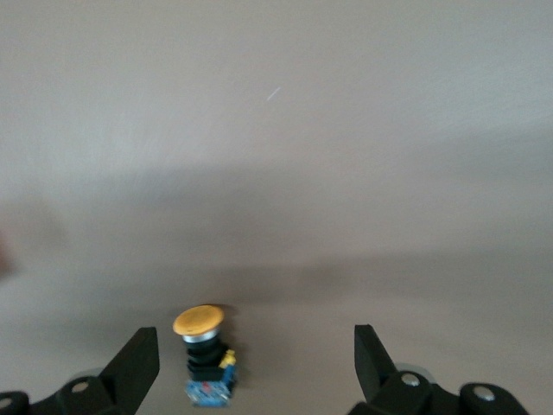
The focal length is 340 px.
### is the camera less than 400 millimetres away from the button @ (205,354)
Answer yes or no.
yes

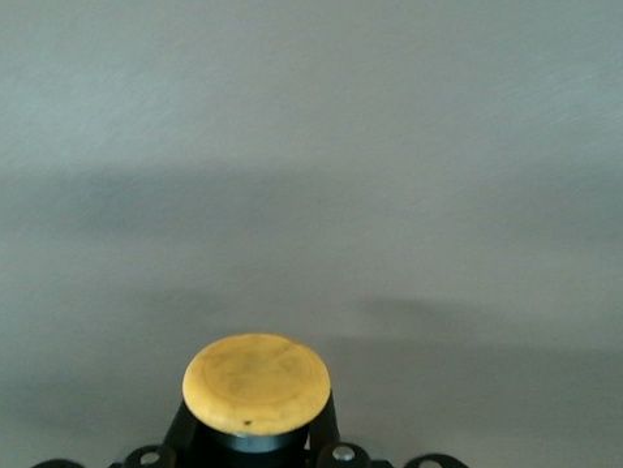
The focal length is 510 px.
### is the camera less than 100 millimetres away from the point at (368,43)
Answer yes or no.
no

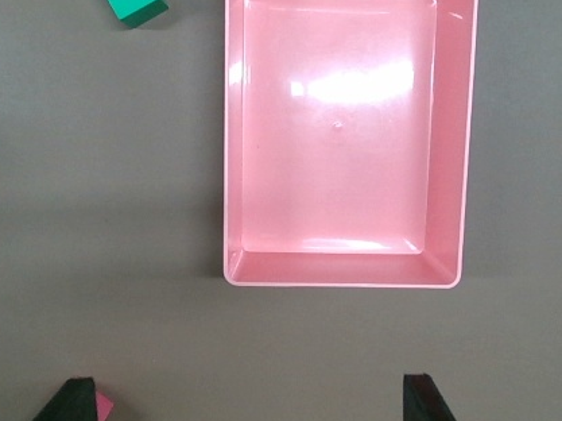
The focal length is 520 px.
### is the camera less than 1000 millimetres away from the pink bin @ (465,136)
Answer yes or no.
yes

